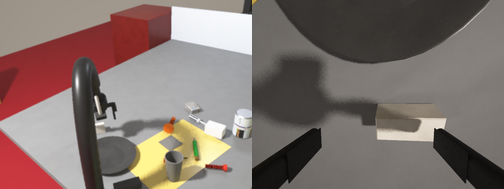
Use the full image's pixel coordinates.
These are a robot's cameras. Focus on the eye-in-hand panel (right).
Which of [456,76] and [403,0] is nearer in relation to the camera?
[403,0]

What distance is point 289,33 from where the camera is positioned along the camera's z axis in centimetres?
12.9

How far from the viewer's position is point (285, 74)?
151mm

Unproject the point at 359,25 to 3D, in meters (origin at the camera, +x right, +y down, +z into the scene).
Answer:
(-0.020, -0.073, 0.111)

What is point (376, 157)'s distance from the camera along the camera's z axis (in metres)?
0.197

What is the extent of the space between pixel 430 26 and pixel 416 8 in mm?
24

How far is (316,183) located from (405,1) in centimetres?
37.9

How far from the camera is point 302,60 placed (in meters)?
0.141

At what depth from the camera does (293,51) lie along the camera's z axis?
0.137 meters

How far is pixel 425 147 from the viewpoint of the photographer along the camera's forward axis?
0.177 m

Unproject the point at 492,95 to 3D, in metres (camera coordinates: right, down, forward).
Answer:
(0.148, 0.001, 0.136)

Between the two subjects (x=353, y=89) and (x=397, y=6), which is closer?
(x=397, y=6)

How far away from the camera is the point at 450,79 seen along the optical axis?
133 mm

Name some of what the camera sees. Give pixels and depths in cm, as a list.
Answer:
- block [408, 121]: 11.8 cm

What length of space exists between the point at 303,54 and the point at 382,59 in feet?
0.353

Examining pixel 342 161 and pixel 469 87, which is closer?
pixel 469 87

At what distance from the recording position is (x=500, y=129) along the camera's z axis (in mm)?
153

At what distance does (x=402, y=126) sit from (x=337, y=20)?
0.133 metres
